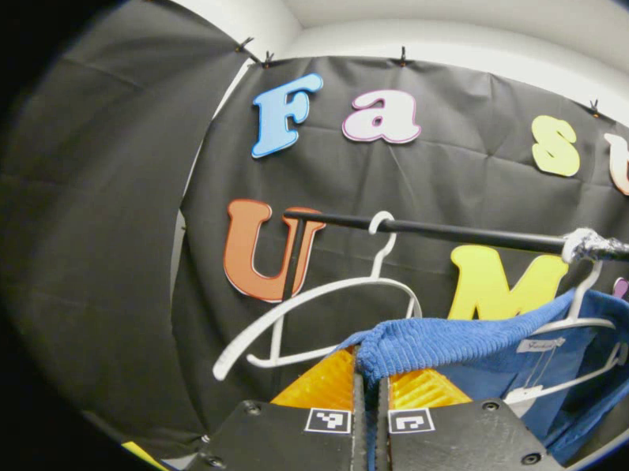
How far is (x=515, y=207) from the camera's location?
0.467 meters

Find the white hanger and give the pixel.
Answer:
[576, 308]

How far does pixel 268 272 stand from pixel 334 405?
57.2cm

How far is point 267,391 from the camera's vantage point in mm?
631

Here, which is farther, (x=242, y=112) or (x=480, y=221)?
(x=242, y=112)

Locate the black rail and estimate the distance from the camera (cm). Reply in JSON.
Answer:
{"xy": [501, 239], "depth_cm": 16.7}

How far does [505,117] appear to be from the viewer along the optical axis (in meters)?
0.481

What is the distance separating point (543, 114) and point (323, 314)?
91.9 cm

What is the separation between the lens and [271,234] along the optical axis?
642 mm

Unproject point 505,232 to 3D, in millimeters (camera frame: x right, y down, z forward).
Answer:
(158, -3, 167)

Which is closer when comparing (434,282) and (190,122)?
(434,282)

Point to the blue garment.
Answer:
(492, 341)

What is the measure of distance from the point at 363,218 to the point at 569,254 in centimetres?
22.2

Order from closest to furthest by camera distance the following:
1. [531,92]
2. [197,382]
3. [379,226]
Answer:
[379,226] → [531,92] → [197,382]

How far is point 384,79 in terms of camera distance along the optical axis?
613mm

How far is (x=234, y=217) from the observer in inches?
26.47

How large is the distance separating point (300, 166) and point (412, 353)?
0.609 metres

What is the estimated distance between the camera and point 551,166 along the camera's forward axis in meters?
0.426

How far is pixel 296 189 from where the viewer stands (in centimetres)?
63.9

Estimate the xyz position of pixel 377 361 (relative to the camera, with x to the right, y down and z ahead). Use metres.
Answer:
(0.026, 0.068, 0.102)
